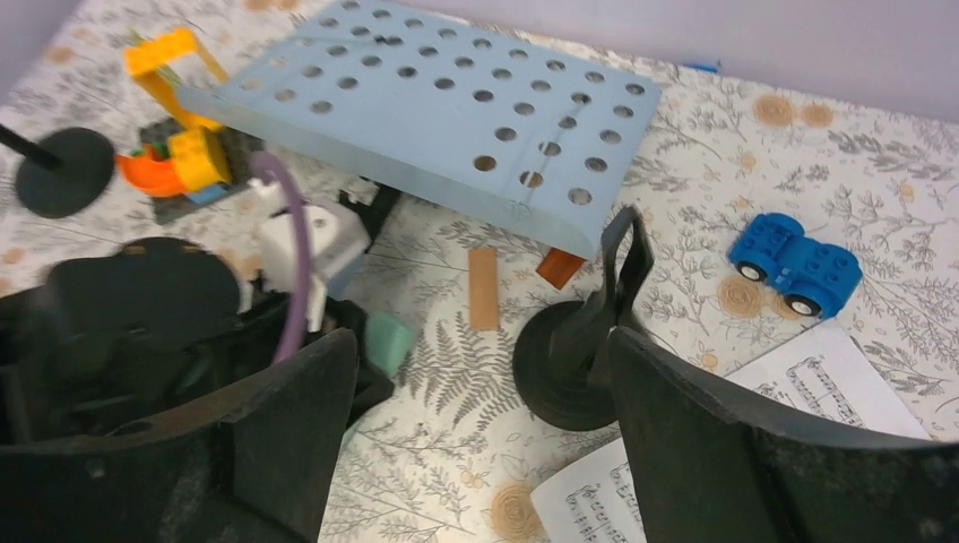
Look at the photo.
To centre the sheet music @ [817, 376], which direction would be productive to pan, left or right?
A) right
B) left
A) right
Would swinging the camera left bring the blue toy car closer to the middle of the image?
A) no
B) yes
A) no
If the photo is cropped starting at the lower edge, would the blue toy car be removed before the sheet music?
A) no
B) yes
A) no
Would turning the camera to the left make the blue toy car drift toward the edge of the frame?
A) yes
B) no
A) yes
